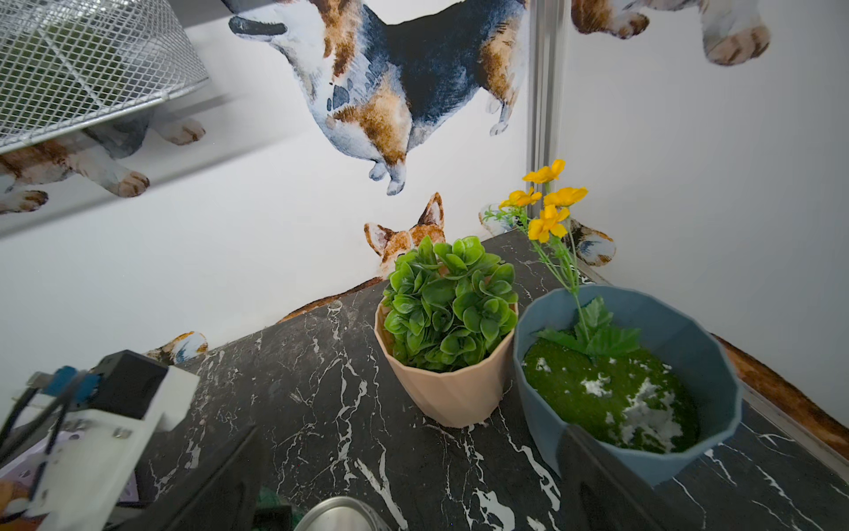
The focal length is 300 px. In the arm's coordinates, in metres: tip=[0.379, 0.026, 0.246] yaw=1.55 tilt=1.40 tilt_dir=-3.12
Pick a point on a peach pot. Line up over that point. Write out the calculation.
Peach pot: pixel (458, 397)
Spot straight below the gripper: below the image
Offset right in the image ≈ 0.005 m
Offset up in the image ≈ 0.100 m
Image right, in the arm's axes = (cos(yaw), sin(yaw)) = (cos(1.55), sin(1.55)) = (0.021, 1.000)
Image up, in the arm's axes = (-sin(yaw), cos(yaw)) = (-1.000, 0.021)
Move = offset right × image right + offset up × image up = 0.005 × (0.021, 1.000) + 0.100 × (-1.000, 0.021) = (-0.100, 0.007) m
Goal = tip + move = (0.379, 0.026) + (-0.100, 0.007) = (0.279, 0.033) m
Length of the move = √((-0.100)² + 0.007²) = 0.100 m
Lined up before the move (within 0.02 m)? 0.100 ≥ 0.02, so no
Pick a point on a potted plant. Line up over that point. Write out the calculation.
Potted plant: pixel (446, 316)
Spot straight below the gripper: below the image
Offset right in the image ≈ 0.007 m
Offset up in the image ≈ 0.138 m
Image right, in the arm's axes = (cos(yaw), sin(yaw)) = (cos(1.55), sin(1.55)) = (0.021, 1.000)
Image up, in the arm's axes = (-sin(yaw), cos(yaw)) = (-1.000, 0.021)
Move = offset right × image right + offset up × image up = 0.007 × (0.021, 1.000) + 0.138 × (-1.000, 0.021) = (-0.138, 0.010) m
Goal = tip + move = (0.379, 0.026) + (-0.138, 0.010) = (0.241, 0.036) m
Length of the move = √((-0.138)² + 0.010²) = 0.138 m
Lined up before the move (within 0.02 m)? 0.138 ≥ 0.02, so no
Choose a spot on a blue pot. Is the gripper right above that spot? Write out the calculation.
Blue pot: pixel (673, 338)
Spot straight below the gripper: below the image
Offset right in the image ≈ 0.183 m
Offset up in the image ≈ 0.115 m
Image right, in the arm's axes = (cos(yaw), sin(yaw)) = (cos(1.55), sin(1.55)) = (0.021, 1.000)
Image up, in the arm's axes = (-sin(yaw), cos(yaw)) = (-1.000, 0.021)
Move = offset right × image right + offset up × image up = 0.183 × (0.021, 1.000) + 0.115 × (-1.000, 0.021) = (-0.111, 0.185) m
Goal = tip + move = (0.379, 0.026) + (-0.111, 0.185) = (0.268, 0.211) m
Length of the move = √((-0.111)² + 0.185²) = 0.216 m
Lined up (within 0.02 m)? 0.216 ≥ 0.02, so no
